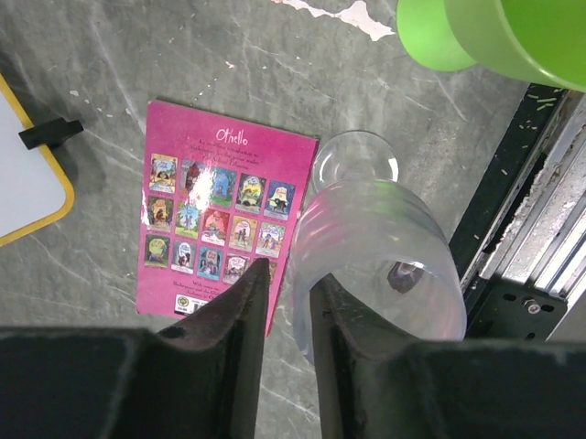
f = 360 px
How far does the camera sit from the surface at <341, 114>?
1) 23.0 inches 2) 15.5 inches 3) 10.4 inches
3)

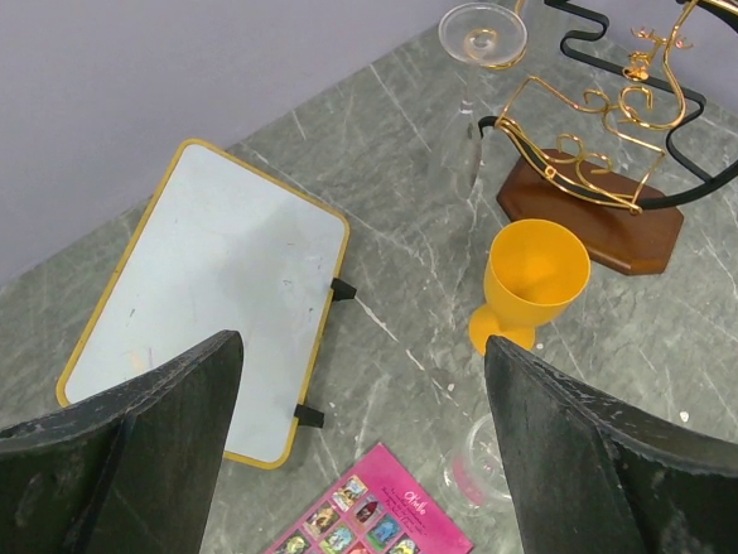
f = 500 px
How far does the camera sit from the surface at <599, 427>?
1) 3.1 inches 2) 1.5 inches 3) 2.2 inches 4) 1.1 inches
1)

